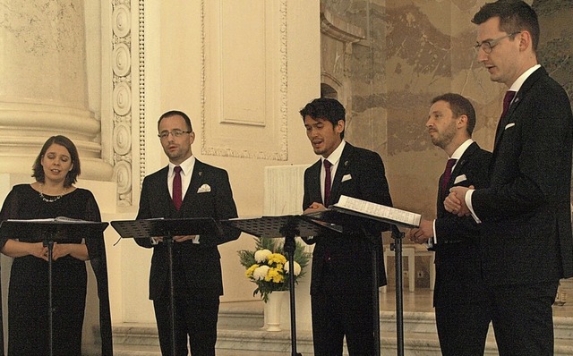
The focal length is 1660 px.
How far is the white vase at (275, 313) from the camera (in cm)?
1263.2
